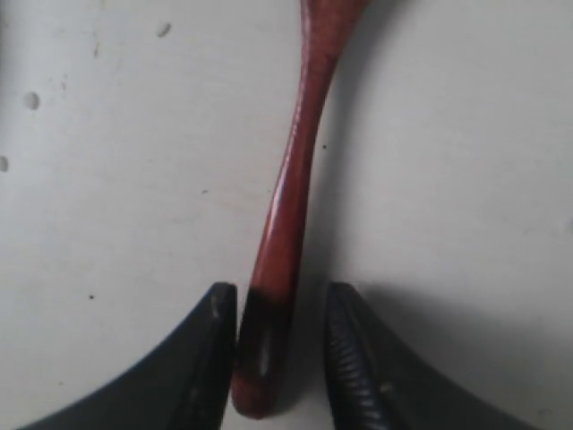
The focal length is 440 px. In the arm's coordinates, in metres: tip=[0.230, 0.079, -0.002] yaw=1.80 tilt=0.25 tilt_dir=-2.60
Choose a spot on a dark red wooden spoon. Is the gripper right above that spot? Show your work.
Dark red wooden spoon: at (329, 20)
Spot straight below the gripper: (283, 313)
Error right in the image ≈ 0.010 m
Error up in the image ≈ 0.078 m
Image right, in the arm's axes = (cos(yaw), sin(yaw)) = (cos(1.80), sin(1.80)) = (-0.227, 0.974)
Image up, in the arm's axes = (-sin(yaw), cos(yaw)) = (-0.974, -0.227)
Move = error right × image right + error up × image up = 0.010 × (-0.227, 0.974) + 0.078 × (-0.974, -0.227) = (-0.078, -0.008) m
Target = tip + move = (0.230, 0.079) + (-0.078, -0.008) = (0.152, 0.071) m
Distance to move = √((-0.078)² + (-0.008)²) = 0.078 m
Lined up (within 0.02 m)? 0.078 ≥ 0.02, so no
